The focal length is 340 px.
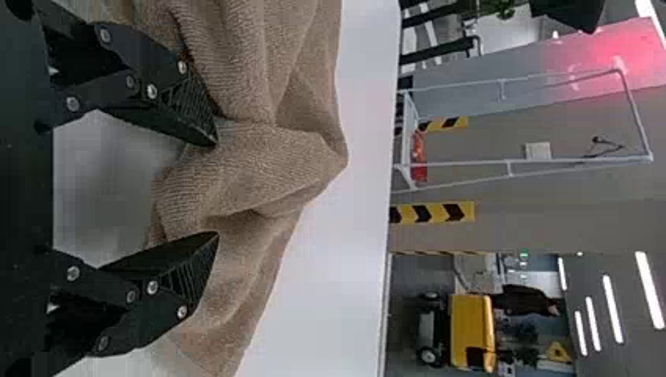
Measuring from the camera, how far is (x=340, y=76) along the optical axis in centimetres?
46.9

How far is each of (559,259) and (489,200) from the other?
12.567 m

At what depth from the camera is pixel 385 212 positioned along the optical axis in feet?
1.849

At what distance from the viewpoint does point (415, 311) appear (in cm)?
369.4

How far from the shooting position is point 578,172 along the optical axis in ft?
5.847

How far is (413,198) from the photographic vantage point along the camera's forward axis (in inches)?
83.97

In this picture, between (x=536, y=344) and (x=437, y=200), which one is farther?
(x=536, y=344)

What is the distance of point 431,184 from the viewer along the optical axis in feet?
6.820

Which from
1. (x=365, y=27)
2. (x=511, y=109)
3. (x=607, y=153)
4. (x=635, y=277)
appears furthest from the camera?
(x=635, y=277)

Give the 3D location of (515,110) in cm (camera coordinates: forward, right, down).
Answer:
(212.6, 111.5, -47.9)

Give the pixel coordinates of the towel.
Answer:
(259, 165)

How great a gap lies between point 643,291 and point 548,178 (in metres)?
5.079

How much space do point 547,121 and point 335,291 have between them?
82.60 inches

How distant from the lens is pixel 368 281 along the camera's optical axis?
474 mm

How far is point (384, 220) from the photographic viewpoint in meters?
0.550

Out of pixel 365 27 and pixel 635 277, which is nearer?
pixel 365 27

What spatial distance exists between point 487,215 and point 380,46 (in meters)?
1.581

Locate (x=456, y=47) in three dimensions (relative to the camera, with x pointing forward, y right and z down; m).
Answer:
(1.958, 0.682, -0.803)
